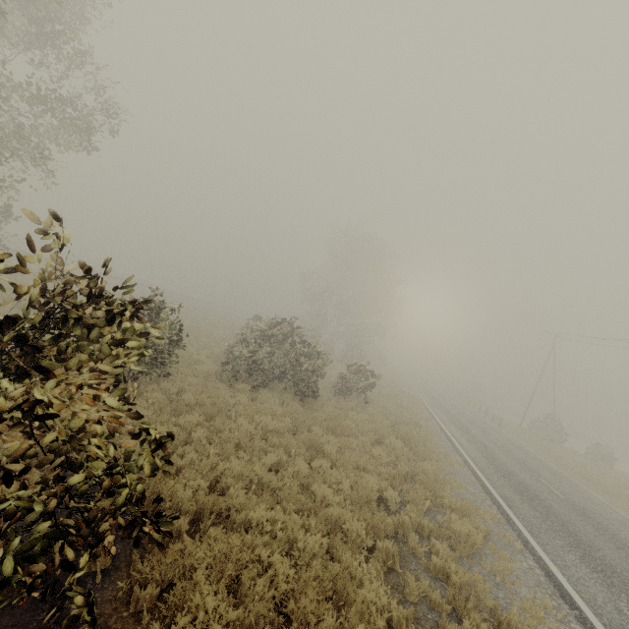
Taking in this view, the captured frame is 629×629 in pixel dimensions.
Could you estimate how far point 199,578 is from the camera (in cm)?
372

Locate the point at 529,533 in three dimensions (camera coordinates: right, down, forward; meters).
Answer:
(5.92, 6.03, 8.67)

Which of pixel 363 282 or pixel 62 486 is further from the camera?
pixel 363 282

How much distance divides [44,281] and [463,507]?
33.2ft

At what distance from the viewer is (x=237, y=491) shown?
596cm

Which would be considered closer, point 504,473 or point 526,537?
point 526,537

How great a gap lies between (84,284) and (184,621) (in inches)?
144

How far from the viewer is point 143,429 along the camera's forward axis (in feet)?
11.1

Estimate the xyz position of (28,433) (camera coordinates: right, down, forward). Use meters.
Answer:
(-3.00, 1.26, 3.31)

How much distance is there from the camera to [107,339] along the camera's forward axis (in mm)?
3260

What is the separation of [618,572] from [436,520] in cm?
483

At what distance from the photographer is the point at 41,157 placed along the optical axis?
12867 mm

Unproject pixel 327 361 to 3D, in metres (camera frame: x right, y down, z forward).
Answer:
(0.63, 2.21, 14.90)

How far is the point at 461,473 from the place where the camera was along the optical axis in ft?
40.8

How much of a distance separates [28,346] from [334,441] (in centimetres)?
897

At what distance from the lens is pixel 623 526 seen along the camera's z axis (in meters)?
12.1

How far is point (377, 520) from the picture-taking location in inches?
251

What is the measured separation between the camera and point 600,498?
1577 centimetres

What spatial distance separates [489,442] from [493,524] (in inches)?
494

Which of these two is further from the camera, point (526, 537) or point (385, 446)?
point (385, 446)

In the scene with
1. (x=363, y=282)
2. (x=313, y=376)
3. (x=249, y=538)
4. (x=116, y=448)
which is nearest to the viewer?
(x=116, y=448)

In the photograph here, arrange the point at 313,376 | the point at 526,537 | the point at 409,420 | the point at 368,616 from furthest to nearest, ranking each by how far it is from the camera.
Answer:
the point at 409,420, the point at 313,376, the point at 526,537, the point at 368,616
